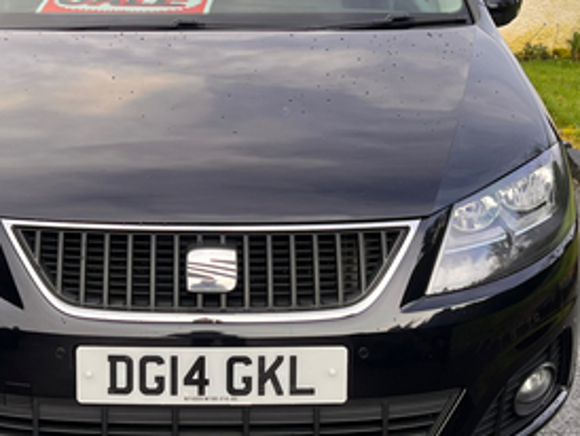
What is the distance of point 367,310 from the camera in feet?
7.98

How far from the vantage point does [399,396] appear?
248 centimetres

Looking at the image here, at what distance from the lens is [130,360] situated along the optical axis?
2.36m

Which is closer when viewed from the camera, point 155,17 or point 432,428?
point 432,428

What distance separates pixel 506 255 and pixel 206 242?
0.71 m

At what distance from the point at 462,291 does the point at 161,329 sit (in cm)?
68

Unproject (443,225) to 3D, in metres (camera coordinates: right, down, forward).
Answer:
(0.34, 0.02, 2.56)

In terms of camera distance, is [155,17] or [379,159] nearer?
[379,159]

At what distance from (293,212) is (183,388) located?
452mm

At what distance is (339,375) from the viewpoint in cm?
241

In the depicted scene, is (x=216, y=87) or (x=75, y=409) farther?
(x=216, y=87)

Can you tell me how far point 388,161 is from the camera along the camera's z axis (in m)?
2.66

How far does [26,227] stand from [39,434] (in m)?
0.46

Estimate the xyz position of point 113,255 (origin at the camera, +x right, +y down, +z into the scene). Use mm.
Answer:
(-384, 81, 2411)

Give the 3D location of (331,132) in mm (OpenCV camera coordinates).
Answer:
(100, -210, 2760)

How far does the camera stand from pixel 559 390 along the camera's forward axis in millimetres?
2832

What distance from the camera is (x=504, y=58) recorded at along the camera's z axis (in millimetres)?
3336

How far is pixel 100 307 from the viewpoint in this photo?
238 centimetres

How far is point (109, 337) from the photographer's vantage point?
2345mm

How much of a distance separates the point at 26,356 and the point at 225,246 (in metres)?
0.49

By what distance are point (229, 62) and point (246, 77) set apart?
0.11 m
